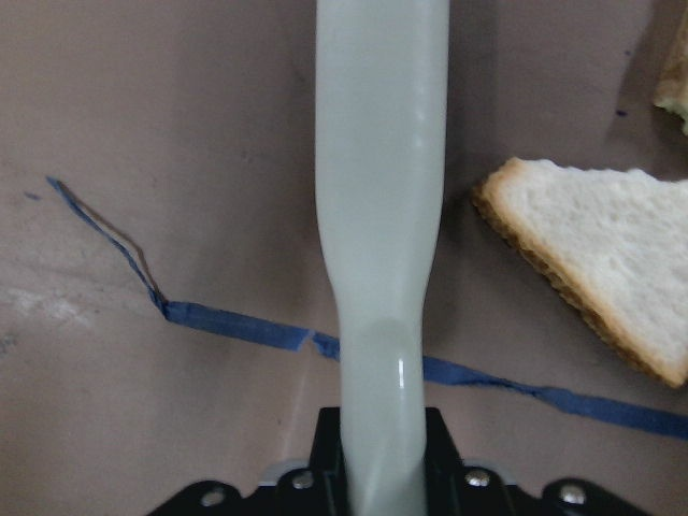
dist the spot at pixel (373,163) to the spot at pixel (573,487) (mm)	94
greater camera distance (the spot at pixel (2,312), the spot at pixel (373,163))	spot at pixel (2,312)
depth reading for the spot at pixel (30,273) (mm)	204
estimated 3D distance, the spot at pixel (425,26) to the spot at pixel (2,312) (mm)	196
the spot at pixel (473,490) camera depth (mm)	108
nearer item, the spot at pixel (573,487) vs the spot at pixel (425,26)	spot at pixel (573,487)
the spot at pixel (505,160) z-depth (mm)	202
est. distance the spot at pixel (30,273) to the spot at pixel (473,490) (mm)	189
